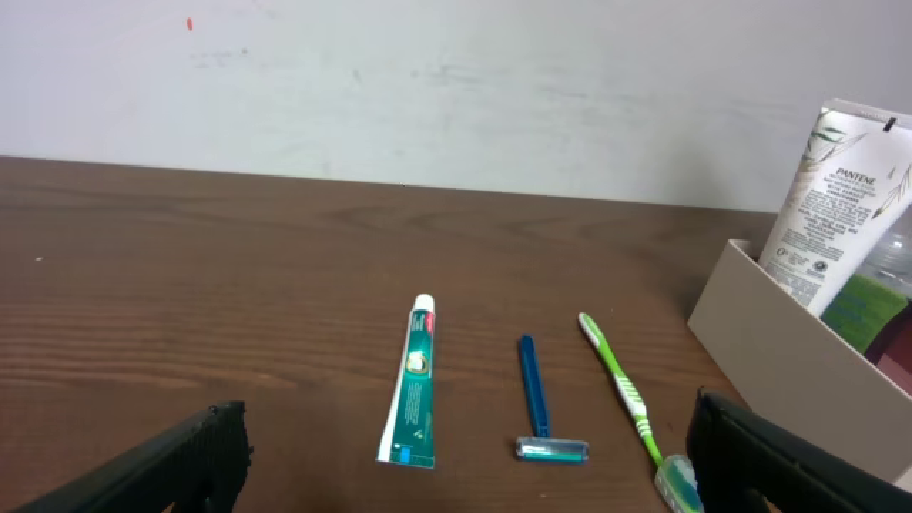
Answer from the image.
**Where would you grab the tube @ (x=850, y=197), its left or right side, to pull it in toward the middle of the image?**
left

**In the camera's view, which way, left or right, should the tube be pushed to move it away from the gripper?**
right

